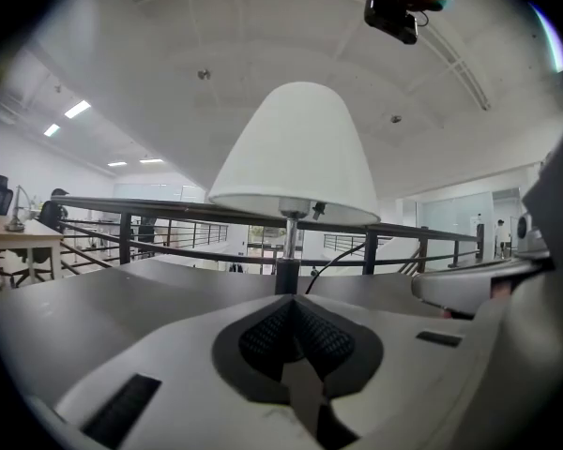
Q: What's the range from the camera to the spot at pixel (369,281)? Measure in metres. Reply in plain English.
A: The camera sees the spot at pixel (369,281) at a depth of 0.497 m.
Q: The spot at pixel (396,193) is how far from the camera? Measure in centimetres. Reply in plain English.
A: The estimated depth of the spot at pixel (396,193) from the camera is 333.4 cm.
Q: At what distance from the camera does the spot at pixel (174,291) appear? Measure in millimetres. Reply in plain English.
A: The distance between the lens and the spot at pixel (174,291) is 294 mm.
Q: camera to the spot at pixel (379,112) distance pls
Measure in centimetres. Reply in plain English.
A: The z-distance from the camera to the spot at pixel (379,112) is 203.0 cm.
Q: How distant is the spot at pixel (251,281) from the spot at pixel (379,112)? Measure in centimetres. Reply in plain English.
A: Measured in 3D, the distance from the spot at pixel (379,112) to the spot at pixel (251,281) is 355.4 cm.
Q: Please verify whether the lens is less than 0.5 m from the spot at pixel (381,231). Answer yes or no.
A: no
